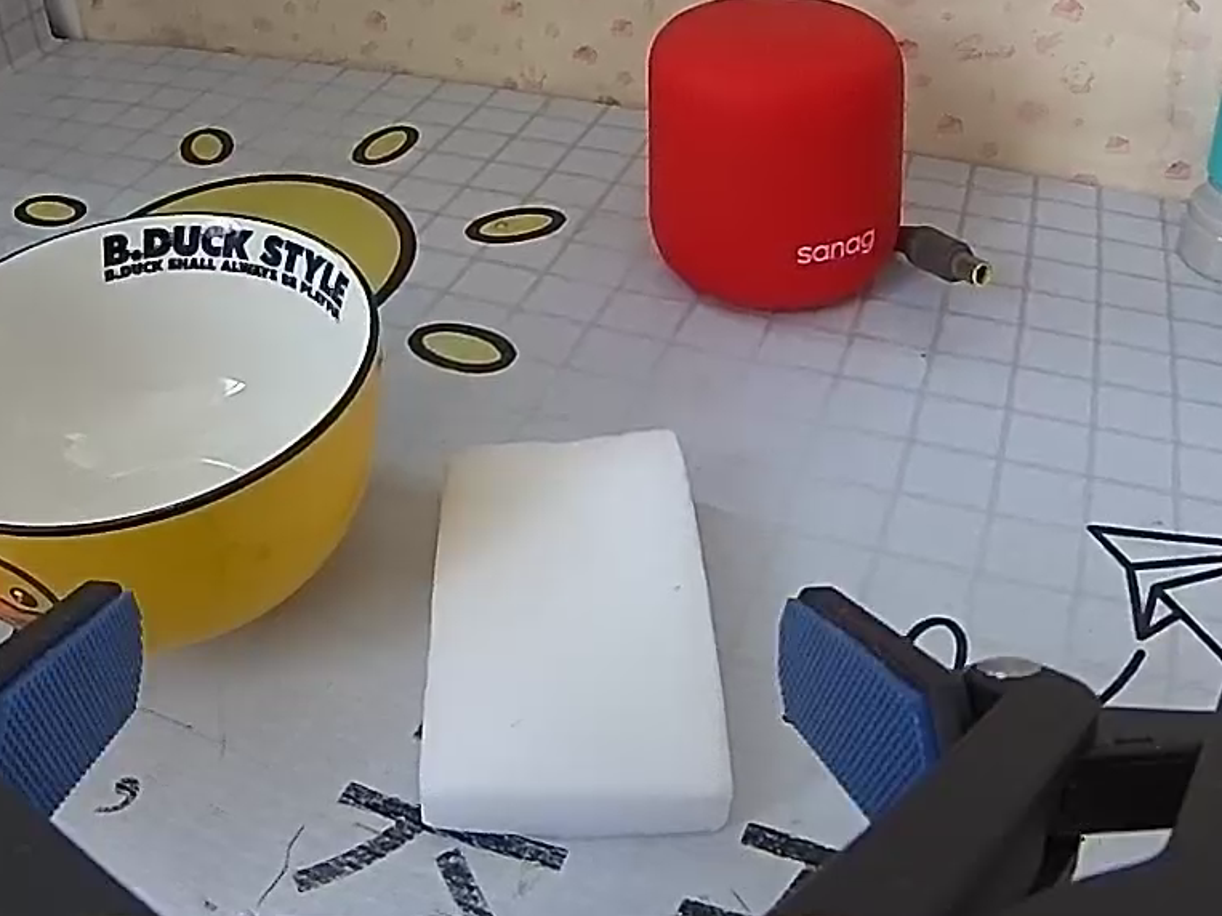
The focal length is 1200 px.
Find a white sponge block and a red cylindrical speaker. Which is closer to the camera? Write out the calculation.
White sponge block: at (575, 678), depth ≈ 23.1 cm
Red cylindrical speaker: at (771, 114), depth ≈ 31.8 cm
Compare the depths: 23.1 < 31.8
Answer: white sponge block
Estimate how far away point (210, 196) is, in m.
0.447
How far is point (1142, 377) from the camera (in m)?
0.316
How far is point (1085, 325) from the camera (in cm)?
33.8
